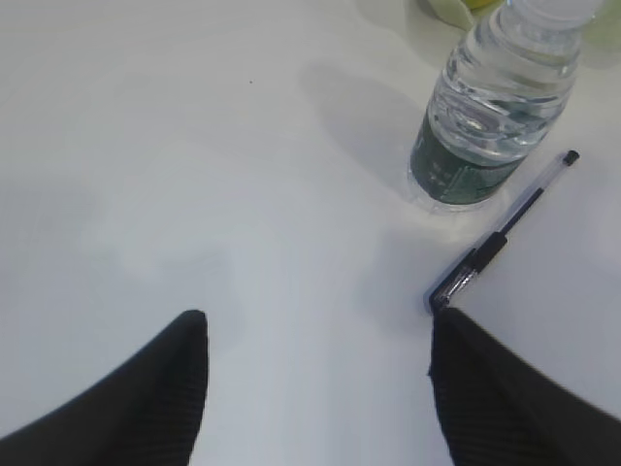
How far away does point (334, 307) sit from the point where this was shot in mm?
301
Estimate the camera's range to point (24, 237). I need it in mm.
321
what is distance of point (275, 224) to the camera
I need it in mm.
321
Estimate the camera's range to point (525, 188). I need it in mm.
325
